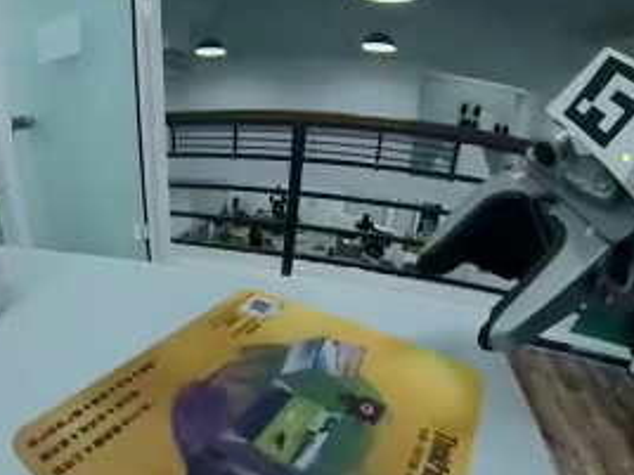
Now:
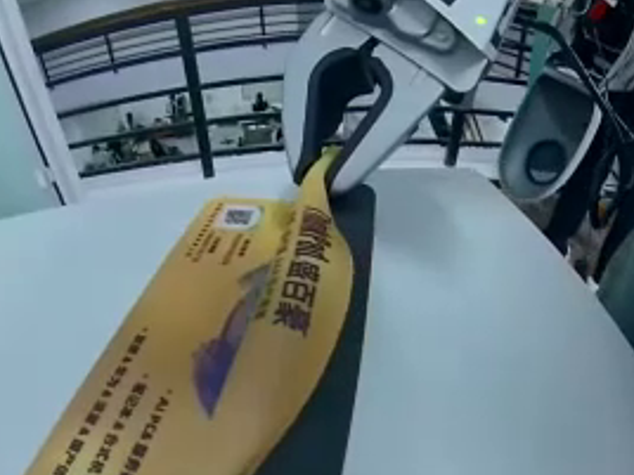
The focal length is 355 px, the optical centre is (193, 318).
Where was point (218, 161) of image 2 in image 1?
[300, 264]
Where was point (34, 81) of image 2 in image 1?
[158, 146]
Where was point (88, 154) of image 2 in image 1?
[189, 225]
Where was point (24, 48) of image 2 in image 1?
[158, 115]
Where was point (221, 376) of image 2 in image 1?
[194, 408]
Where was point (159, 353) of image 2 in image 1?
[158, 377]
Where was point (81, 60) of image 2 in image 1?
[207, 139]
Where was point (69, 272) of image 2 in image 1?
[123, 308]
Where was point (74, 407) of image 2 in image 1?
[87, 390]
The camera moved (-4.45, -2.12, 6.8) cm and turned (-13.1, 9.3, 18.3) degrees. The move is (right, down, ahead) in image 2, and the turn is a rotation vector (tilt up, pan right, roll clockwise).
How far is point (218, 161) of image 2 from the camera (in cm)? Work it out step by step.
Match in image 1: (300, 264)
Lens distortion: too large to triangulate
Estimated depth ~ 186.7 cm
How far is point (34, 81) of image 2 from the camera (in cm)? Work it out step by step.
Match in image 1: (158, 146)
Lens distortion: too large to triangulate
Estimated depth ~ 130.7 cm
